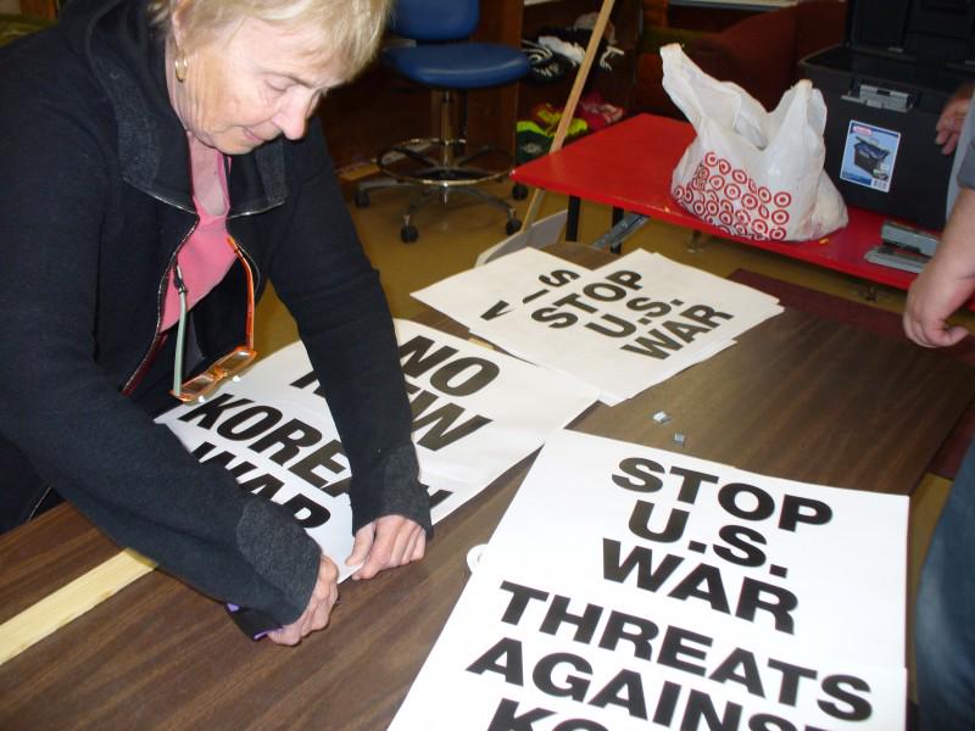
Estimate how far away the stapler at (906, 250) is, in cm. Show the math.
Opposite edges: (879, 236), (935, 252)
True size ≈ 10.1 cm
Size in the image = √((935 − 879)² + (252 − 236)²) = 58 px
Focal length ≈ 870 px
Depth = focal length × true size / size in the image = 870 × 10.1 / 58 = 151.5 cm
